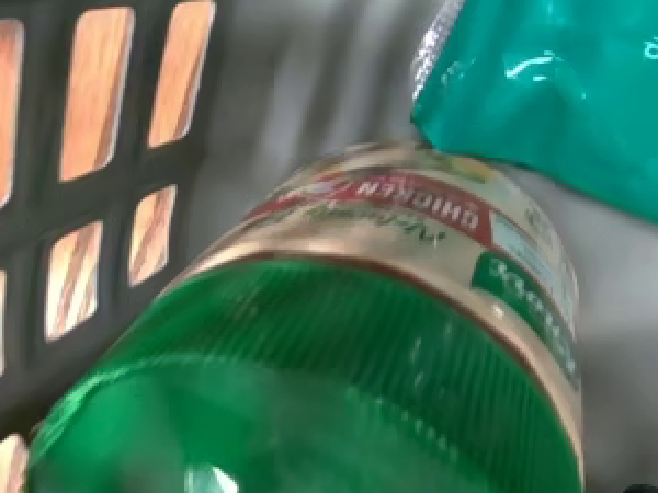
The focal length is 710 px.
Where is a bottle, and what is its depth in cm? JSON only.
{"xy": [305, 472], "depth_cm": 7.1}
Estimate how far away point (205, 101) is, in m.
0.140
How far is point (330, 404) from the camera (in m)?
0.068
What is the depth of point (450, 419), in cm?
6.9
